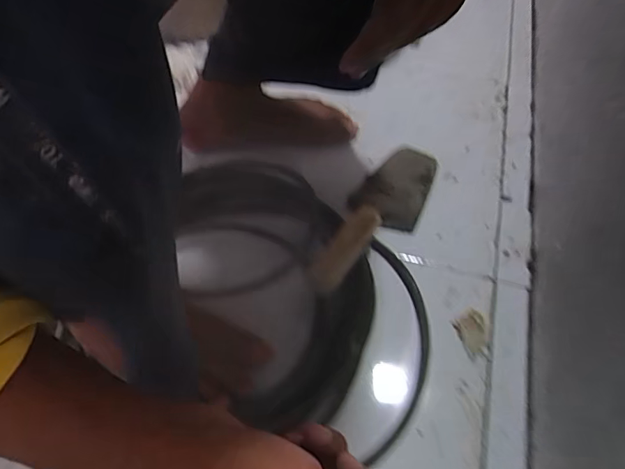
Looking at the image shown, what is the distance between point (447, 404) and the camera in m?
0.460

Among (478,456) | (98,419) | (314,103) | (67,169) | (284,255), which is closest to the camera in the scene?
(67,169)

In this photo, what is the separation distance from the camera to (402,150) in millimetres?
683

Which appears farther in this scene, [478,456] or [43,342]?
[478,456]

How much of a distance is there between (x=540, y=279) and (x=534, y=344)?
0.248 feet

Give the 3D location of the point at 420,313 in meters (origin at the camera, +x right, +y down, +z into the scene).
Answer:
(0.119, 0.087, 0.520)

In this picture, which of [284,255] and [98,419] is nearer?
[98,419]

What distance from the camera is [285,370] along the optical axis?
0.475 metres

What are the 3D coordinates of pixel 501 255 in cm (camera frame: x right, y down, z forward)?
(23.1, 2.6, 58.1)

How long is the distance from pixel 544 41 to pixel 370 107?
1.158 ft

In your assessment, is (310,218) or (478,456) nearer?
(478,456)

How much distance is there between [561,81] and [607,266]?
1.671 feet

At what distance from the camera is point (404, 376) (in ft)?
1.571

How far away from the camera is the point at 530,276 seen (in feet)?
1.844

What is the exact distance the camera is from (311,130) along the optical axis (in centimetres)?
70.0

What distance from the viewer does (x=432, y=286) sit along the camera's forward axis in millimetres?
546

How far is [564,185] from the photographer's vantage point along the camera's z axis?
539 millimetres

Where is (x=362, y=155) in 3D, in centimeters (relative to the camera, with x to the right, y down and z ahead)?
(7.2, -11.4, 68.2)

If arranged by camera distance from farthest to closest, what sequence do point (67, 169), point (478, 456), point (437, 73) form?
1. point (437, 73)
2. point (478, 456)
3. point (67, 169)

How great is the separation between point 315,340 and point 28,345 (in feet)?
0.980

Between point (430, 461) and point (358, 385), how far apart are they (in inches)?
3.84

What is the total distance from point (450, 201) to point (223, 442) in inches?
18.91

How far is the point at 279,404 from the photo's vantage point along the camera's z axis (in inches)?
17.97
